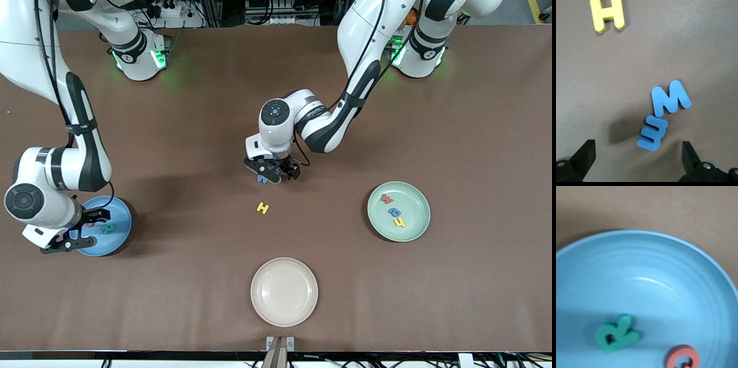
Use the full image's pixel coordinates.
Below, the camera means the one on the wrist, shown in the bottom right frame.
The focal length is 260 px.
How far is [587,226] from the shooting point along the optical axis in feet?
0.69

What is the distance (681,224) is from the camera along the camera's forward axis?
21.9 centimetres

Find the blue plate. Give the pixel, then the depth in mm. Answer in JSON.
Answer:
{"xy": [576, 291], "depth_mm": 210}

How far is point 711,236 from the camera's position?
22.5 cm

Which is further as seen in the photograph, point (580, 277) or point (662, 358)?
point (662, 358)

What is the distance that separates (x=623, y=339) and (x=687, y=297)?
0.07m

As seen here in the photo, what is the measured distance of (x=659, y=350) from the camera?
233 mm

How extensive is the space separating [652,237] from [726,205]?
76 mm

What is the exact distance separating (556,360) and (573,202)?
132mm

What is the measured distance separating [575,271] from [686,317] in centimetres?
10.4

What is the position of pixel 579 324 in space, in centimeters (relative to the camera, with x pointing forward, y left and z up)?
(21.7, 5.7, -4.0)

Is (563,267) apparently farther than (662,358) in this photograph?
No

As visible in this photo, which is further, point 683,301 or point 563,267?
point 683,301

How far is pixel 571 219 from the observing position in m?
0.21

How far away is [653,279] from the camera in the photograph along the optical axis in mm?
219

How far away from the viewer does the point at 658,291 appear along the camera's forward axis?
0.22 meters

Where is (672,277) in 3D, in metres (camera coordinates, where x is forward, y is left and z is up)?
(0.220, -0.022, -0.001)

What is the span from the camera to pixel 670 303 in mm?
226
